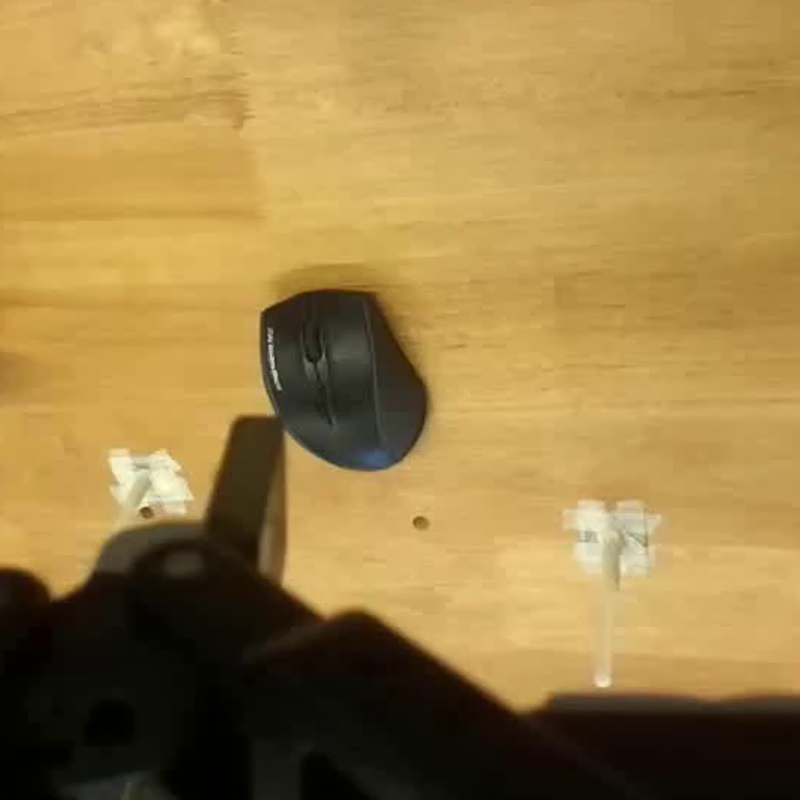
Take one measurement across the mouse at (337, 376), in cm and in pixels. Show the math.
True span ≈ 9.6 cm
Endpoints: (293, 295), (386, 465)
Span in pixels = √((386 - 293)² + (465 - 295)²) = 194 px
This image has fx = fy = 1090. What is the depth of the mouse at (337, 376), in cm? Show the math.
Depth = focal length × true span / span in pixels = 1090 × 9.6 / 194 = 53.9 cm
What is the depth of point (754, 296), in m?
0.477
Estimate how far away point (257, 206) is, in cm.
51.1
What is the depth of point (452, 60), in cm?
45.7
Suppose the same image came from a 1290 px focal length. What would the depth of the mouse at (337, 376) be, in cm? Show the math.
Depth = focal length × true span / span in pixels = 1290 × 9.6 / 194 = 63.8 cm
